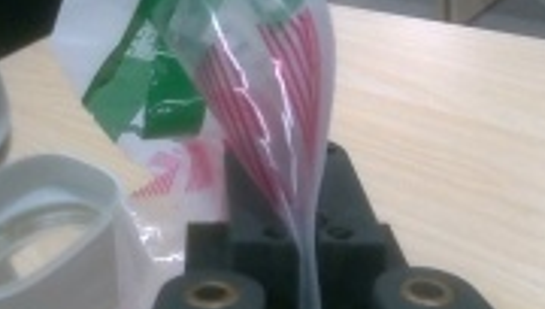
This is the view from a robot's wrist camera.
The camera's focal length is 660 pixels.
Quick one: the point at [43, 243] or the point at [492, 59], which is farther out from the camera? The point at [492, 59].
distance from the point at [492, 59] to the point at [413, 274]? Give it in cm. Approx. 43.6 cm.
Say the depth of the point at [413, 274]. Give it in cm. Approx. 7.5 cm.
